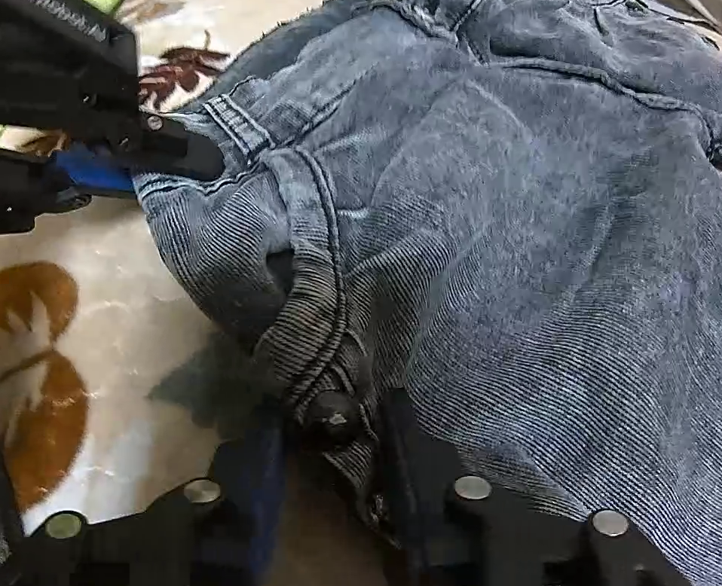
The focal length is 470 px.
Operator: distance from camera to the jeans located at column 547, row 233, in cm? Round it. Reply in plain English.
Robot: The image puts the jeans located at column 547, row 233 at a depth of 15 centimetres.
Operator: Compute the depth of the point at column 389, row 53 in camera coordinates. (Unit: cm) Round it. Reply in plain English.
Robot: From the viewpoint of this photo, the point at column 389, row 53 is 19 centimetres away.
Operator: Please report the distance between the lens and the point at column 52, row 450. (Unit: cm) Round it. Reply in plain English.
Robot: The image puts the point at column 52, row 450 at a depth of 13 centimetres.
